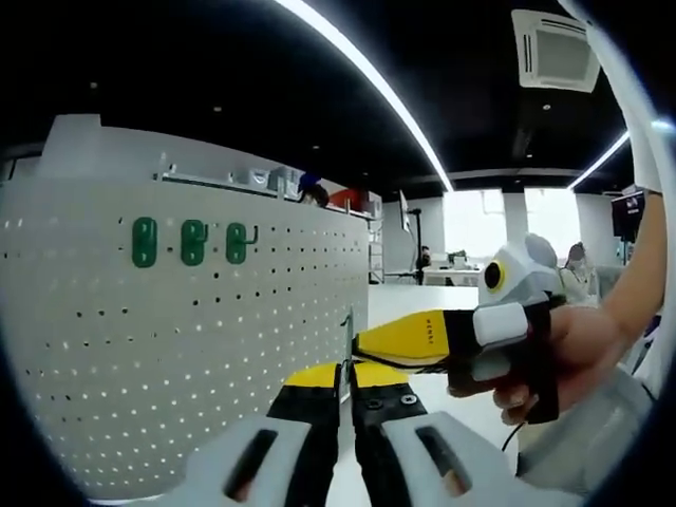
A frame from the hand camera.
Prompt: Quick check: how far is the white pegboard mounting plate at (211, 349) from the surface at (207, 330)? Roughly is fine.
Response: 22 mm

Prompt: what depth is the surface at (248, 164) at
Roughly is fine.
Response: 2859 mm

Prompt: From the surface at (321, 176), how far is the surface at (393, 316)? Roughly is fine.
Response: 3666 mm

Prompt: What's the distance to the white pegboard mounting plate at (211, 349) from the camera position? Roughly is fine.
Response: 194 mm

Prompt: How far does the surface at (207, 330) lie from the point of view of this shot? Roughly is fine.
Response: 193 mm

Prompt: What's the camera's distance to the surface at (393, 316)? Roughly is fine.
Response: 1019 mm

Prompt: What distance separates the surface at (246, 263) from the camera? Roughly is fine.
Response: 237 mm

